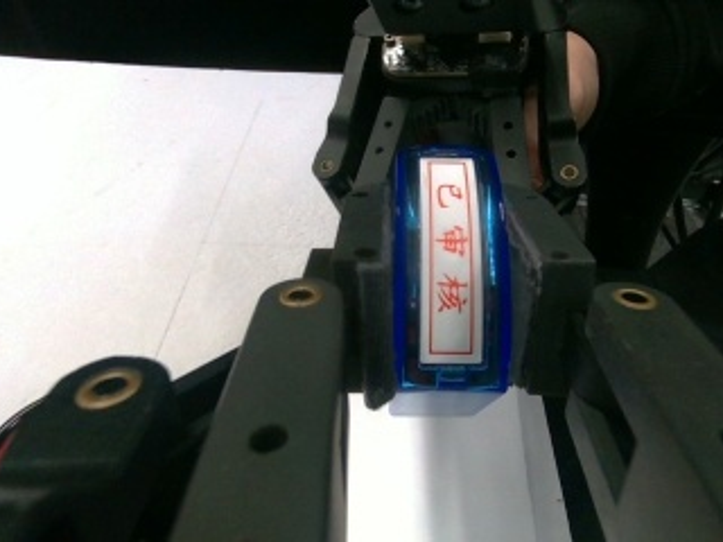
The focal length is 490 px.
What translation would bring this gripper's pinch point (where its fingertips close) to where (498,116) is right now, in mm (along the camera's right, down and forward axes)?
(30, -46, 50)

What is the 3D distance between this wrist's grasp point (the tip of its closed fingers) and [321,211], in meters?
0.243

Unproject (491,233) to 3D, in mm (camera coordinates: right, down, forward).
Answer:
(24, -7, 88)

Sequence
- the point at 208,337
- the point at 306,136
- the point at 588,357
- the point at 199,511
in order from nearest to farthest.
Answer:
1. the point at 199,511
2. the point at 588,357
3. the point at 208,337
4. the point at 306,136

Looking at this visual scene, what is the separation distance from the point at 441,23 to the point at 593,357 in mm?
127

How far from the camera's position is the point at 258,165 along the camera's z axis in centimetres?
38.1

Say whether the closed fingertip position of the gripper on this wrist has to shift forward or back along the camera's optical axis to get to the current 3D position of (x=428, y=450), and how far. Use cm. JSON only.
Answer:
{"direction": "forward", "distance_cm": 11.8}

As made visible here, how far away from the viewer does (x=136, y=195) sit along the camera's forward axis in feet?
1.172

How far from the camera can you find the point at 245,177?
371 mm

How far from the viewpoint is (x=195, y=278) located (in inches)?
11.88

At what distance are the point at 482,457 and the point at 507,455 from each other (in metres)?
0.012

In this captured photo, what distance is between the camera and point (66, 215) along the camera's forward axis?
13.48 inches

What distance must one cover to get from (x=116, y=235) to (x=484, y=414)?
0.830ft

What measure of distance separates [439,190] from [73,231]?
1.024ft

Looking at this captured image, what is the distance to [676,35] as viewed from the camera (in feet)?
0.881

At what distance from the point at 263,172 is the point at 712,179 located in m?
0.708

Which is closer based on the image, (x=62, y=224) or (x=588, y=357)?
(x=588, y=357)

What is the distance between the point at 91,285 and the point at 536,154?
261 millimetres

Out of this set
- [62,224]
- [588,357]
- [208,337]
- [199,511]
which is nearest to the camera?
[199,511]

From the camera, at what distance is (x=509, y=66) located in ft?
0.514

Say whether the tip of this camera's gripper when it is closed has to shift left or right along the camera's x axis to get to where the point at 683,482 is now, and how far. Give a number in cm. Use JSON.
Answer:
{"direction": "right", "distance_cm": 1.9}

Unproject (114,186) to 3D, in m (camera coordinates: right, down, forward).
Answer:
(-0.174, -0.060, 0.364)

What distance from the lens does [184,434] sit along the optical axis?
0.069 meters

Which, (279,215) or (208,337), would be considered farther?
(279,215)

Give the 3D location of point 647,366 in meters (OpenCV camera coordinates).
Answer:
(0.037, 0.012, 0.060)

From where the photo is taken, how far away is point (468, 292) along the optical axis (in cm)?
8.6

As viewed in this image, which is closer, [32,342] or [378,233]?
[378,233]
